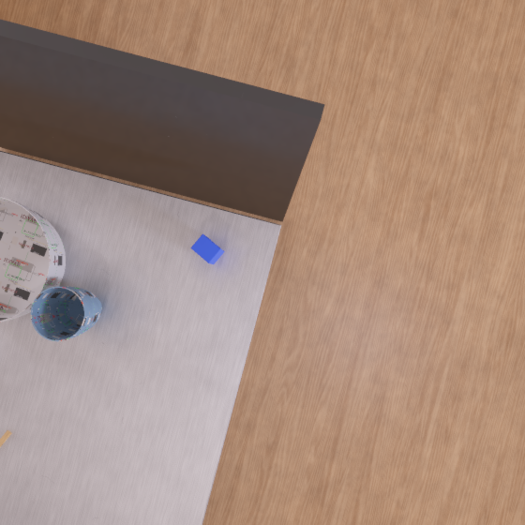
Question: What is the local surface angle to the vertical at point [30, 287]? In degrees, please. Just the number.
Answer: 90

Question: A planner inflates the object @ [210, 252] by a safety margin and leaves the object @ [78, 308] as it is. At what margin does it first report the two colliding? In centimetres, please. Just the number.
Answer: 19.2

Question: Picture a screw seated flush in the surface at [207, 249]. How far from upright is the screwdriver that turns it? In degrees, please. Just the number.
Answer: 0

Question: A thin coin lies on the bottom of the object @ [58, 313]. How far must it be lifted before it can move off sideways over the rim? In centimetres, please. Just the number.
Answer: 12.8

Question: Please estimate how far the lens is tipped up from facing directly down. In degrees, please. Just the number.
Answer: 2

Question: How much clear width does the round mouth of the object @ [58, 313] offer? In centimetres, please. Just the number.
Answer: 8.5

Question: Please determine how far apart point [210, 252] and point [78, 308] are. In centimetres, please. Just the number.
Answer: 28.8

